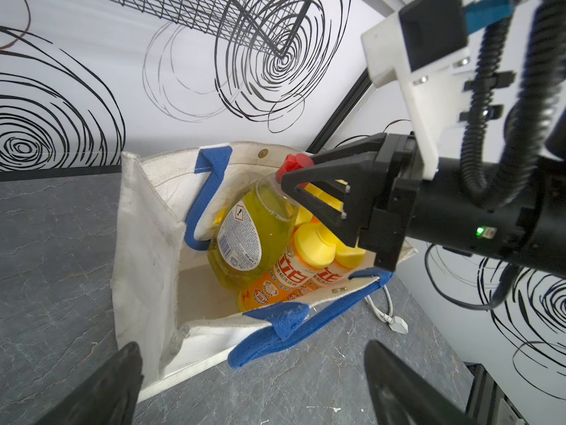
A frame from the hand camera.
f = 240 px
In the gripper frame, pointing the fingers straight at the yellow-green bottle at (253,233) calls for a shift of 2 millimetres to the right and 57 millimetres down.
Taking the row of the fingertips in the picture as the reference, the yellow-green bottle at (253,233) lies above it.
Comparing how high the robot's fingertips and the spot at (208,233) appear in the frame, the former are lower.
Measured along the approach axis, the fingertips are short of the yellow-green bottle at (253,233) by 178 millimetres.
